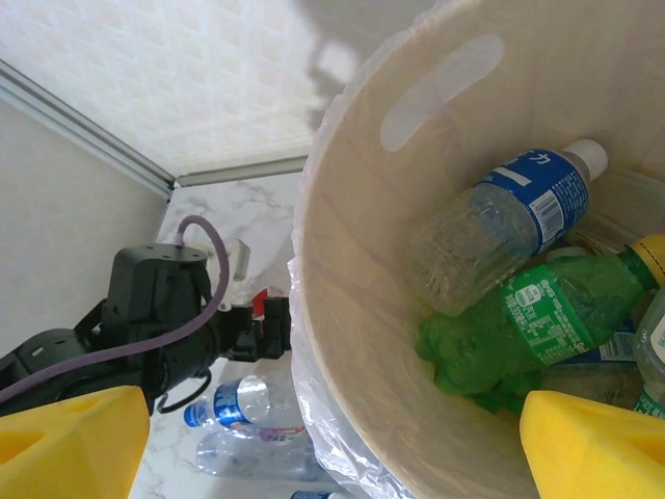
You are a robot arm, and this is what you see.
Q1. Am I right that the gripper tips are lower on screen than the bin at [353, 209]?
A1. Yes.

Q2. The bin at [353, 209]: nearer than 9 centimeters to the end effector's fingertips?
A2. No.

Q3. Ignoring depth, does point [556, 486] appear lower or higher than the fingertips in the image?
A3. Lower.

